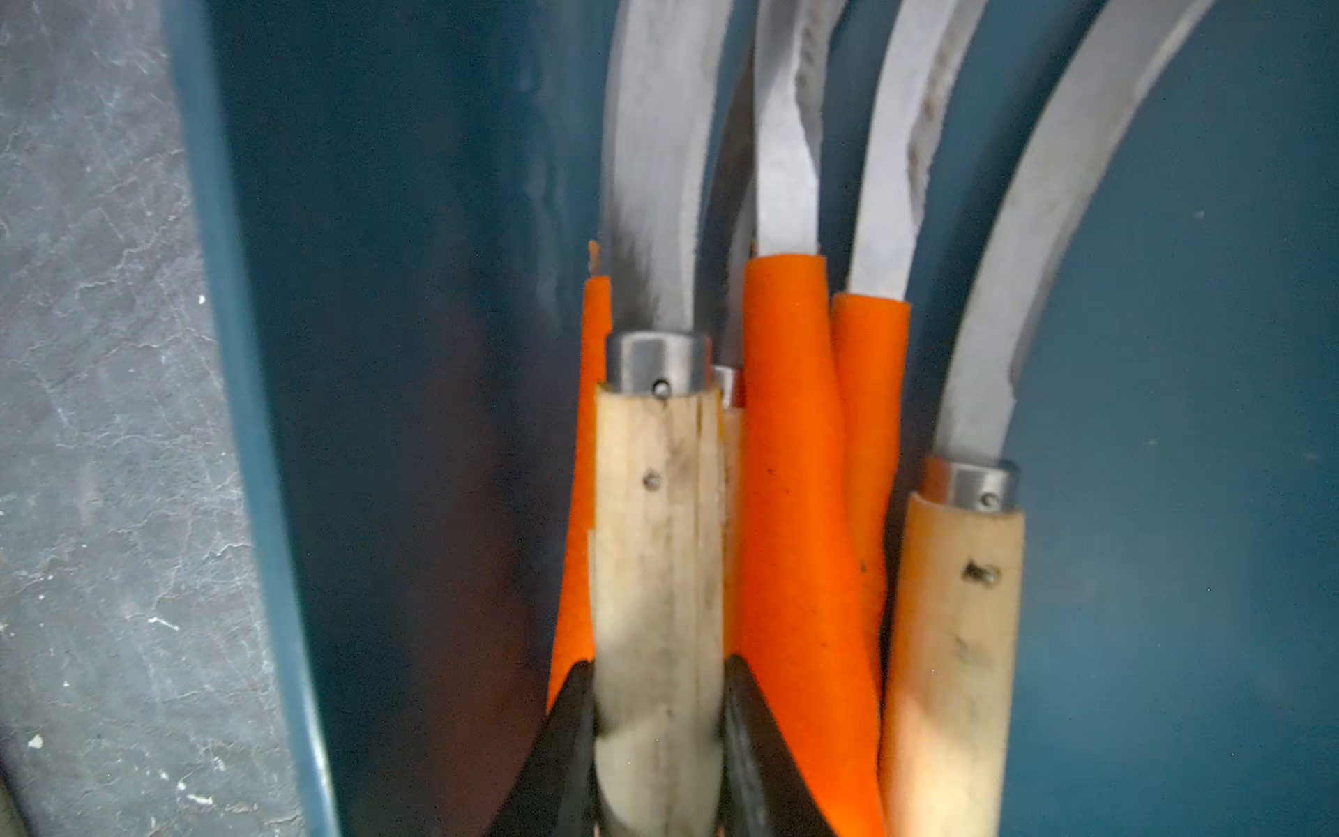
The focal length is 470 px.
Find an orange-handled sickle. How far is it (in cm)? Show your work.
Position in the image: (797, 608)
Edges: (741, 556), (851, 543)
Apparent span = √((851 - 741)² + (556 - 543)²) = 111 px
True span ≈ 2.1 cm
Depth = focal length × true span / apparent span = 470 × 2.1 / 111 = 8.9 cm
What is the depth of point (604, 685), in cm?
7.4
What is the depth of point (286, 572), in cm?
6.6
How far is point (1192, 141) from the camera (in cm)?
8.9
